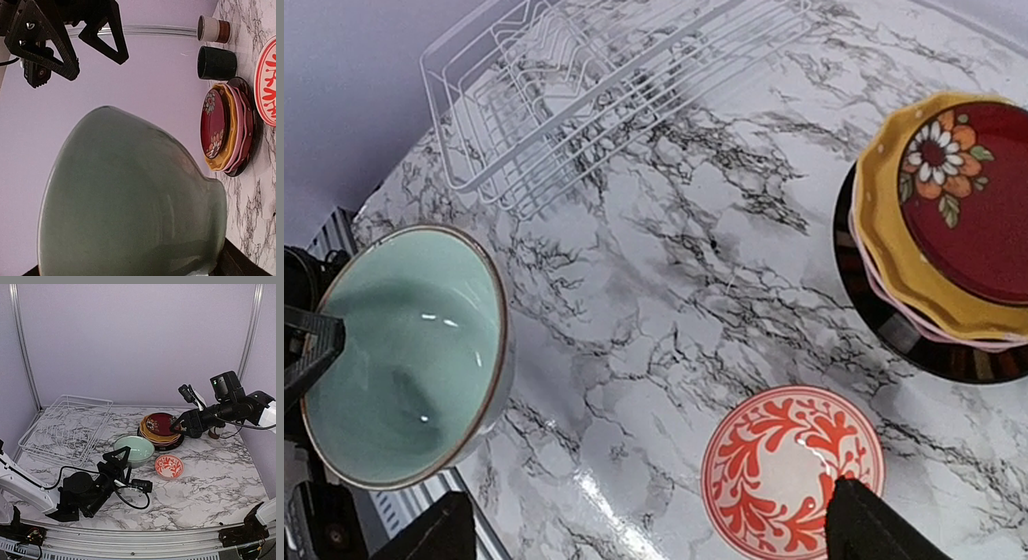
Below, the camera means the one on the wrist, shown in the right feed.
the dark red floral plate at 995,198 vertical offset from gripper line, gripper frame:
2cm up
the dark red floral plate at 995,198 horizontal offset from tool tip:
24cm to the right
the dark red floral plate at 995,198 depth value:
26cm
